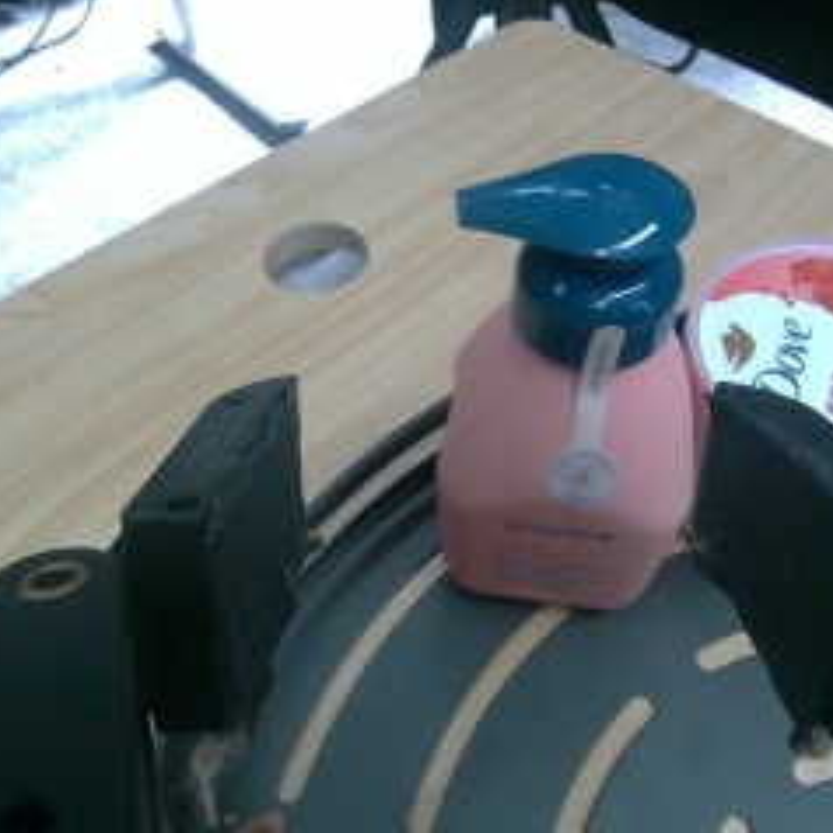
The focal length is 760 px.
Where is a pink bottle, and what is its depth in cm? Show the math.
Location: (565, 456)
Edges: (456, 381), (687, 381)
Span in the image = 687 - 456 = 231 px
Physical span ≈ 6.0 cm
Depth = focal length × physical span / span in the image = 760 × 6.0 / 231 = 19.7 cm
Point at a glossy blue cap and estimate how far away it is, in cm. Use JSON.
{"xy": [600, 211], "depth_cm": 15.3}
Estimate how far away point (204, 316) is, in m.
0.343
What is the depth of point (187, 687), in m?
0.075
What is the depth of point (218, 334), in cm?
33.7
